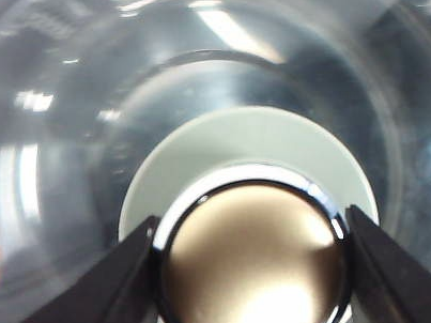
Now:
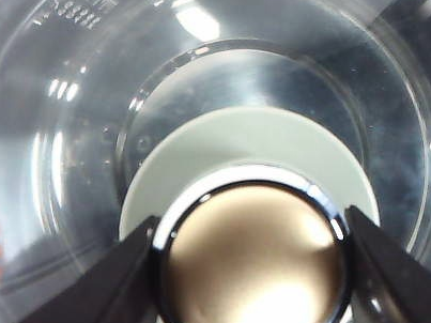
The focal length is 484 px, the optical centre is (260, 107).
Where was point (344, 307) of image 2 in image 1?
on the gripper
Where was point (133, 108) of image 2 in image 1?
[108, 117]
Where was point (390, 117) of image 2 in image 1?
[359, 124]
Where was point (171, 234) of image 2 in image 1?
moved
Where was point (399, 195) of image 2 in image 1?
hidden
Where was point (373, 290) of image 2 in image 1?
on the gripper
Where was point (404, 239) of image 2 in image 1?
hidden
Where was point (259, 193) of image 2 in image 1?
moved
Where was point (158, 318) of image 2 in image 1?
on the gripper
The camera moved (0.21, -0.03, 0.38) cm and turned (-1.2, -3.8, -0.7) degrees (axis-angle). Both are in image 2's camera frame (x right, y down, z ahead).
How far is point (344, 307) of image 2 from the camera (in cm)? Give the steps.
In image 1: it moves with the camera, so can't triangulate
Depth by eye ~ 10.8 cm
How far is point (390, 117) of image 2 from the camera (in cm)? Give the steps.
In image 1: (359, 124)
Lens distortion: small
Corrected for the turn = (359, 124) rotated by (1.2, 3.8, 0.7) degrees = (393, 115)
Parallax in x = 393 - 390 = 3 px, too small to triangulate
Depth by eye ~ 26.1 cm
